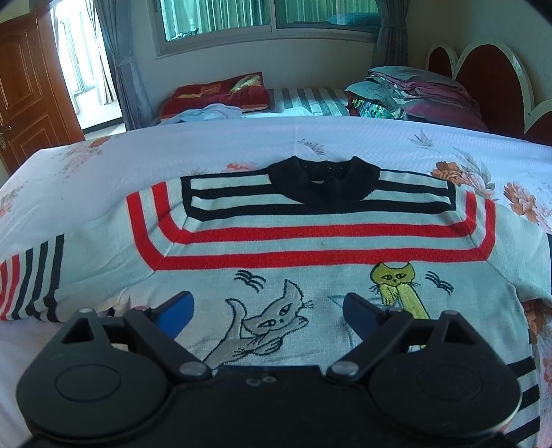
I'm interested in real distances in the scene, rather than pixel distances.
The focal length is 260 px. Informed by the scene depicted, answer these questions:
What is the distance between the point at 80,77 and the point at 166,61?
2714mm

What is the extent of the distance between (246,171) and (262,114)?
1.016 meters

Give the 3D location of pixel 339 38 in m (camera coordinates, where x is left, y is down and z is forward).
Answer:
(-0.449, -1.291, 1.395)

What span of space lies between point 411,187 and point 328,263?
181 mm

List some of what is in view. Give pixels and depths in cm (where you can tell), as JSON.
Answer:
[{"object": "red pillow", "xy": [221, 94], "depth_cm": 133.7}, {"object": "wooden door", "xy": [30, 89]}, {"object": "small white sweater", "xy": [276, 248], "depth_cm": 26.2}, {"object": "white floral sheet", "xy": [362, 145], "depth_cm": 41.2}]

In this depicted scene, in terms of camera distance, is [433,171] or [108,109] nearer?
[433,171]

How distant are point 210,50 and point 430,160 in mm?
1685

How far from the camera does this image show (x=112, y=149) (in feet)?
1.555

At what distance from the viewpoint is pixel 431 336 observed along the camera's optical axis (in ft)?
0.228

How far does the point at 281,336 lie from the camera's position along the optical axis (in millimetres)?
195

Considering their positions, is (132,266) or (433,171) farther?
(433,171)

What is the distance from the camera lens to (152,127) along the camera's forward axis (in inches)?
20.96

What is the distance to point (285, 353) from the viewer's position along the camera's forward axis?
7.24 inches

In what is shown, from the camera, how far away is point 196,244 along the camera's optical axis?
10.66 inches

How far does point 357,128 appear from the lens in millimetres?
457

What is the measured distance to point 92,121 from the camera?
108.82 inches

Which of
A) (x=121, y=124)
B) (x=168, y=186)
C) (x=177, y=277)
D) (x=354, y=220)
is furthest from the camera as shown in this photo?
(x=121, y=124)

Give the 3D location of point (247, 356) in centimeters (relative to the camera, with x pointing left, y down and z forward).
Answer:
(2.2, 10.5, 18.3)
